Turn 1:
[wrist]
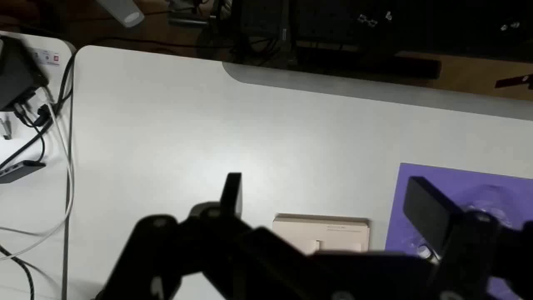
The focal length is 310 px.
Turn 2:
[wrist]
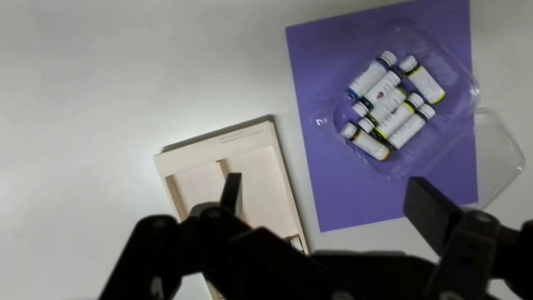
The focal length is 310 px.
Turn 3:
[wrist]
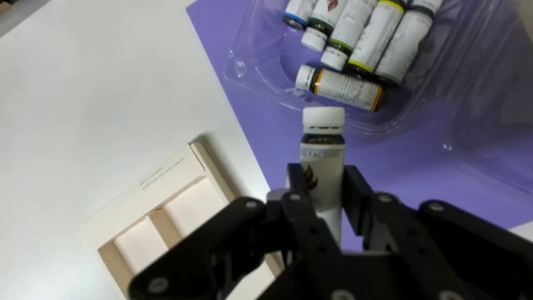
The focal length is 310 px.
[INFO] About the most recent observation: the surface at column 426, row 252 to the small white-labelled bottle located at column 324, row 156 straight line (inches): 2.9
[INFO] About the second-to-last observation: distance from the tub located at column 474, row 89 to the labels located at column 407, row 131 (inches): 5.0
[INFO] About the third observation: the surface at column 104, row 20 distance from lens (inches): 13.9
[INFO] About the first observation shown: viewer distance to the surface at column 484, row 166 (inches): 22.4
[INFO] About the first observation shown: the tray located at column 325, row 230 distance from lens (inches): 23.5
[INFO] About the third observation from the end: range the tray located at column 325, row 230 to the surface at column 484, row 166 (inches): 12.6
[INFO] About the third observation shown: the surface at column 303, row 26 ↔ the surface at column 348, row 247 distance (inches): 8.5
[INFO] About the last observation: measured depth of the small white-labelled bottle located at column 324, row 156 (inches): 6.1
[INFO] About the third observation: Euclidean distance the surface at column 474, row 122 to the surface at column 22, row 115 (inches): 20.4
